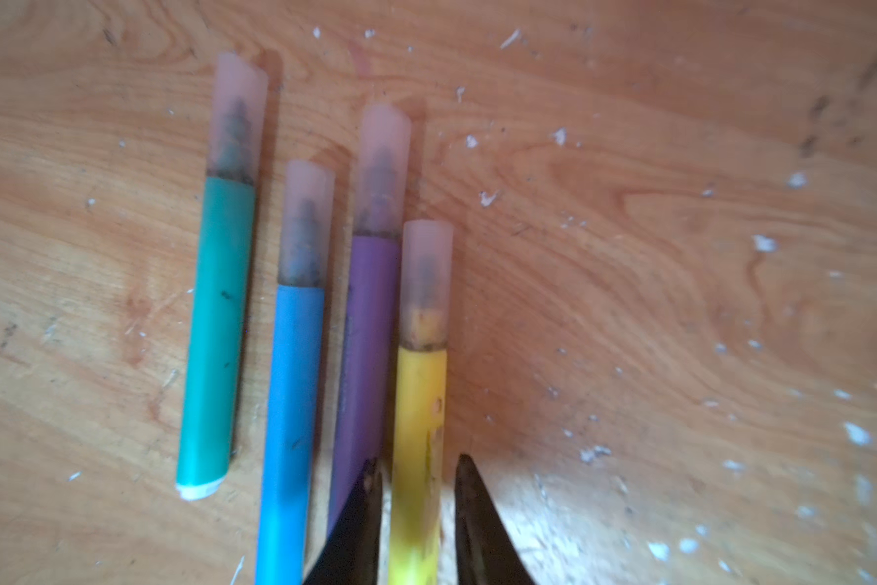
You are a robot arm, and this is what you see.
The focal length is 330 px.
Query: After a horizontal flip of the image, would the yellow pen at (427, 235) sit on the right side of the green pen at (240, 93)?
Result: no
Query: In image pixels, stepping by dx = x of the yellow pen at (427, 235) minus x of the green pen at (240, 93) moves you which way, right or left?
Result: right
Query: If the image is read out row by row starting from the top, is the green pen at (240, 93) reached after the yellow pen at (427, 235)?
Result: no
